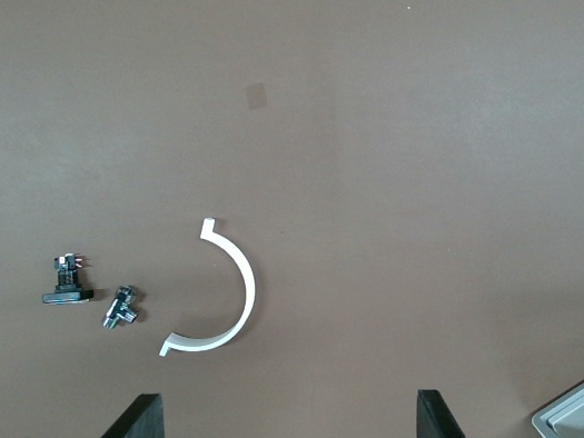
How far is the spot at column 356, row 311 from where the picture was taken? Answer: Maybe 0.566 m.
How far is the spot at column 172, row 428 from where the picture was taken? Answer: Maybe 0.603 m.
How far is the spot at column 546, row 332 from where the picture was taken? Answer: Maybe 0.544 m.
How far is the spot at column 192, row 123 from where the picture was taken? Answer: Maybe 0.564 m.
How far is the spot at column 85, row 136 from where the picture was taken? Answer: Maybe 0.579 m.
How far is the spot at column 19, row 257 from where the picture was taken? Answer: Maybe 0.600 m.
